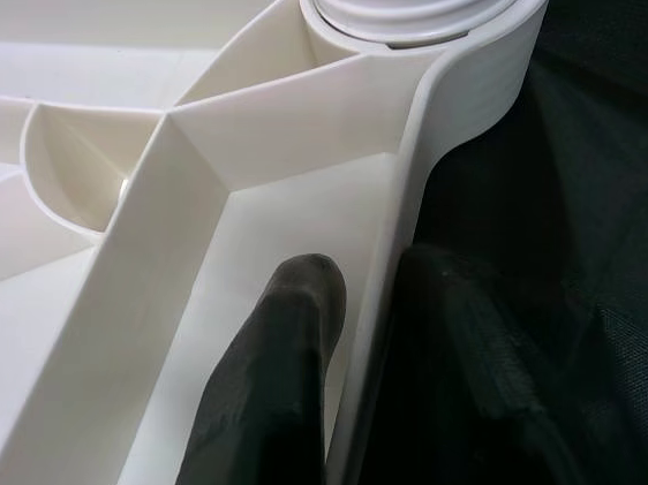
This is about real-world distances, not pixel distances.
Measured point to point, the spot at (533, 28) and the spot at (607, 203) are 0.043 m apart.
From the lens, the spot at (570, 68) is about 0.123 m away.
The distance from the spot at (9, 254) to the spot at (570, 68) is 0.177 m.
